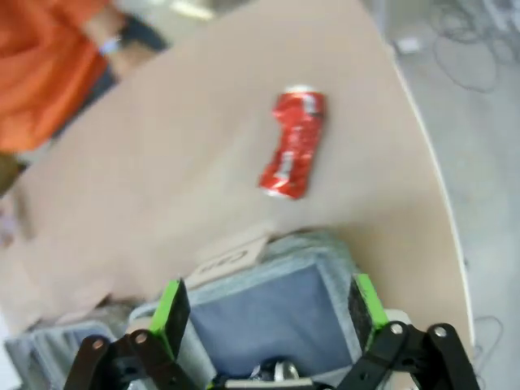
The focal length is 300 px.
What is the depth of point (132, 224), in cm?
44.5
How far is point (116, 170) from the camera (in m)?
0.45
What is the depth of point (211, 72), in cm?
39.3
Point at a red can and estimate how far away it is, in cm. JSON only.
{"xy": [291, 152], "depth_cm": 32.0}
